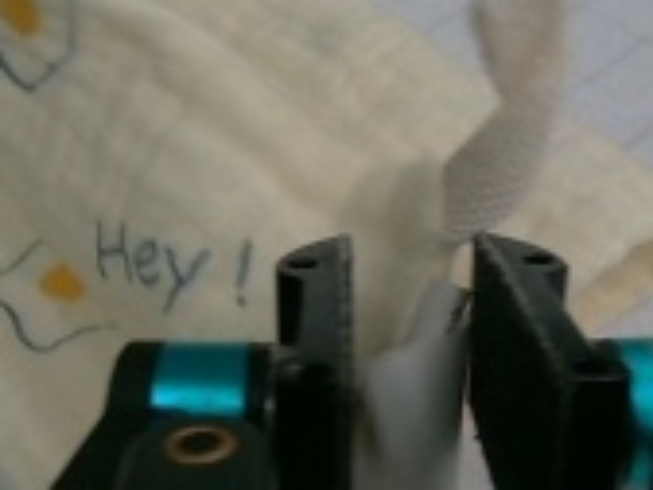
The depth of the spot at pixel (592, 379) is 0.072 metres.
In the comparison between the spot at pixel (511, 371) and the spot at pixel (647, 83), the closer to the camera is the spot at pixel (511, 371).
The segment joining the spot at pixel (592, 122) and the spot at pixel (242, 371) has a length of 0.142 metres.
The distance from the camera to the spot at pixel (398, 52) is 0.186 metres.
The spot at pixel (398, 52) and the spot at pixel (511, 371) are 0.114 metres apart.
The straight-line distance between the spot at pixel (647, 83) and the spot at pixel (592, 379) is 0.153 metres.
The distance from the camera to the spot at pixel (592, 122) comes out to 0.195 metres.
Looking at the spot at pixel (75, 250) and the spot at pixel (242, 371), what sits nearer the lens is the spot at pixel (242, 371).
